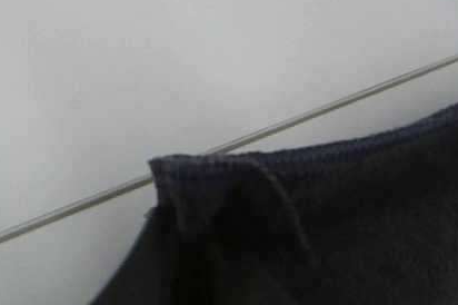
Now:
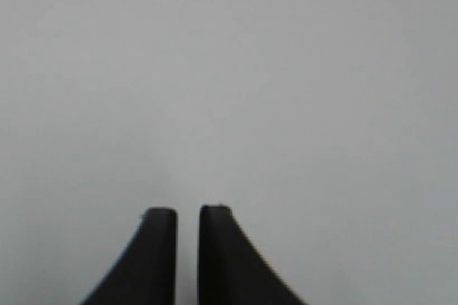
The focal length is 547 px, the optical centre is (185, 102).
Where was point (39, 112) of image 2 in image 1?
out of view
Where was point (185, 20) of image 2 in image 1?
out of view
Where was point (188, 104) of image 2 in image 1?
out of view
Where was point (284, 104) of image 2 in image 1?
out of view
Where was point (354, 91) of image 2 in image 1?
out of view
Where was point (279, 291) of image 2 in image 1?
on the gripper
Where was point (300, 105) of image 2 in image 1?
out of view
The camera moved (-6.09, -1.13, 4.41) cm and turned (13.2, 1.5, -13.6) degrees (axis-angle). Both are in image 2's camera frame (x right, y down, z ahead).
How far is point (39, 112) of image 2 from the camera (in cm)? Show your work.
Same point in image 1: out of view, so can't triangulate
Depth by eye ~ 23.5 cm
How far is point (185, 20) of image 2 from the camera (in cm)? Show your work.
Same point in image 1: out of view, so can't triangulate
Depth by eye ~ 30.0 cm
